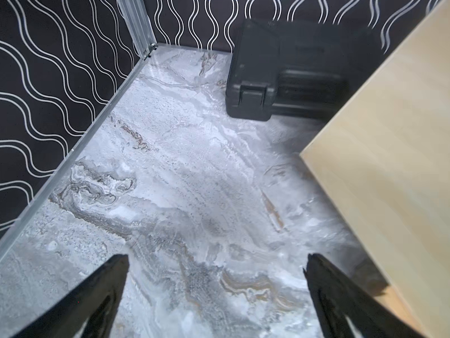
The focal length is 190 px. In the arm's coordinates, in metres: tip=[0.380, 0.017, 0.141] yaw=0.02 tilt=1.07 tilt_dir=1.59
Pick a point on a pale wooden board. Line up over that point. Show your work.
Pale wooden board: pixel (398, 159)
Spot straight below the gripper: (218, 283)
Error right in the image ≈ 0.131 m
Error up in the image ≈ 0.066 m
Image right, in the arm's axes = (cos(yaw), sin(yaw)) = (cos(0.02), sin(0.02)) = (1.000, 0.020)
Image up, in the arm's axes = (-sin(yaw), cos(yaw)) = (-0.020, 1.000)
Move = error right × image right + error up × image up = 0.131 × (1.000, 0.020) + 0.066 × (-0.020, 1.000) = (0.130, 0.069) m
New position = tip + move = (0.380, 0.017) + (0.130, 0.069) = (0.510, 0.086) m
Length of the move = √(0.130² + 0.069²) = 0.147 m
Lined up before the move (within 0.02 m)? 0.147 ≥ 0.02, so no
